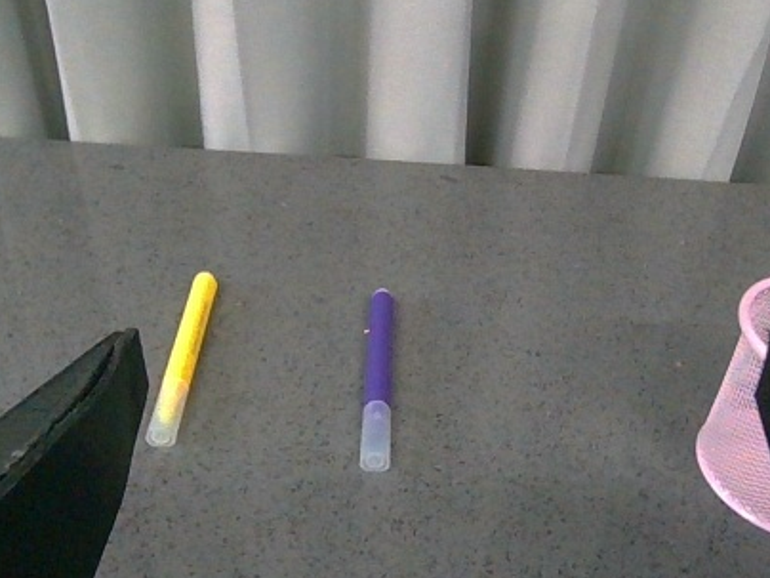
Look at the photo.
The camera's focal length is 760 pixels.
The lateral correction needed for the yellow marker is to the left.
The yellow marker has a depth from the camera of 438 mm.
